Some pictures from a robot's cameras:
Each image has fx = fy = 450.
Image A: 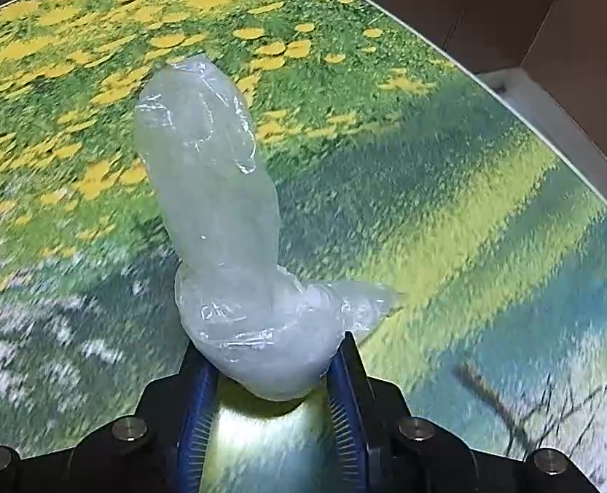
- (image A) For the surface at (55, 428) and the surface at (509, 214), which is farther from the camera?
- The surface at (509, 214).
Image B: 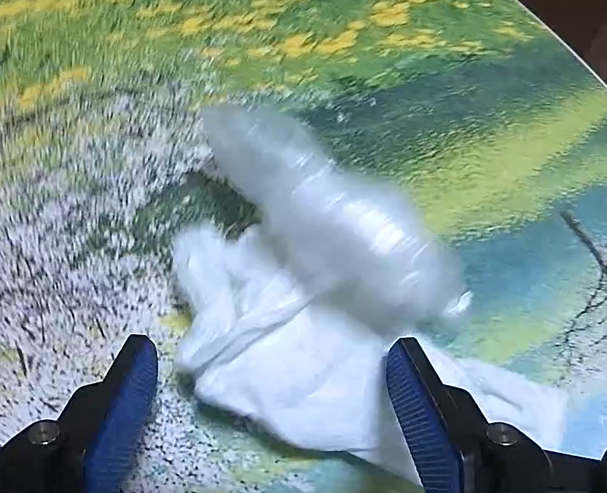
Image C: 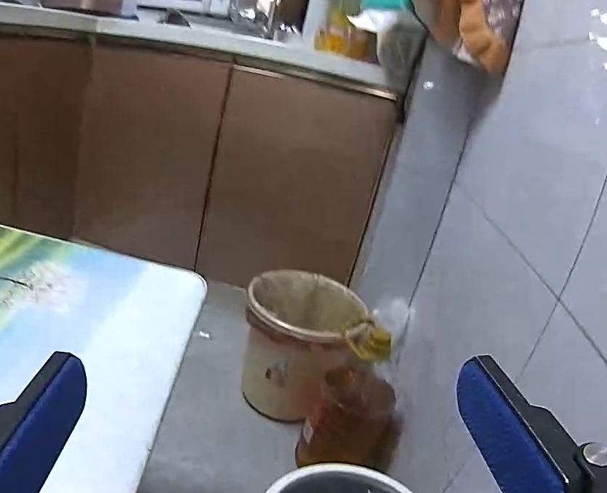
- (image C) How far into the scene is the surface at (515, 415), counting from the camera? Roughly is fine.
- 3 inches.
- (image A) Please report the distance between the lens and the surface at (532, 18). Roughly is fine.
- 29 inches.
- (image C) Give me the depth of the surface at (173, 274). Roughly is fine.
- 23 inches.
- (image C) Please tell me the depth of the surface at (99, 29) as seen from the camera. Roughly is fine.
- 43 inches.
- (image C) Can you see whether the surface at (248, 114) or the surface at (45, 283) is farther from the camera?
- The surface at (248, 114).
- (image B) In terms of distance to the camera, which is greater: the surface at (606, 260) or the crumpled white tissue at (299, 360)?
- The surface at (606, 260).
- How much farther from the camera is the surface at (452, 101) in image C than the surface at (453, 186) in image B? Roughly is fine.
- 29 inches.
